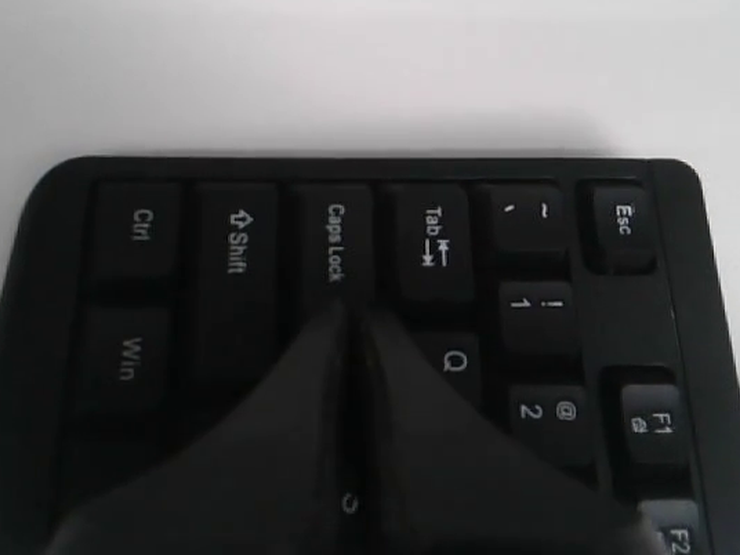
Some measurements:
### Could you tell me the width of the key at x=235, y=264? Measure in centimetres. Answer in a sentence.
Width-wise, the key at x=235, y=264 comes in at 1.5 centimetres.

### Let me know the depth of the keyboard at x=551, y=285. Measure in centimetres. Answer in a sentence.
Measured from the camera, the keyboard at x=551, y=285 is 13.1 centimetres away.

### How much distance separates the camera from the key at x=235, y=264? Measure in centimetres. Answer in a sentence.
In camera coordinates, the key at x=235, y=264 has a depth of 12.9 centimetres.

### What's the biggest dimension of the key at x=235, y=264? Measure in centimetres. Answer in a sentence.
The true length of the key at x=235, y=264, not its pixel size, is 3.8 centimetres.

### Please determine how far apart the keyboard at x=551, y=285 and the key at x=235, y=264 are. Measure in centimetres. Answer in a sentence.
The segment joining the keyboard at x=551, y=285 and the key at x=235, y=264 has a length of 6.1 centimetres.

